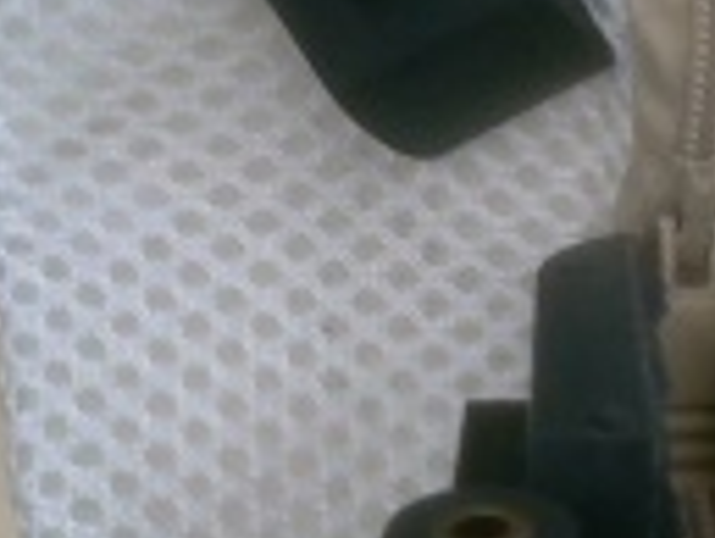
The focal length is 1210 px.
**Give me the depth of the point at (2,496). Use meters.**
0.161

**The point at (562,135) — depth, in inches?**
4.7

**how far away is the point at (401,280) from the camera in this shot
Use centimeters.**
12.3

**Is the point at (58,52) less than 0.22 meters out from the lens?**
yep

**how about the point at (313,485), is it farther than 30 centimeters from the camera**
nope

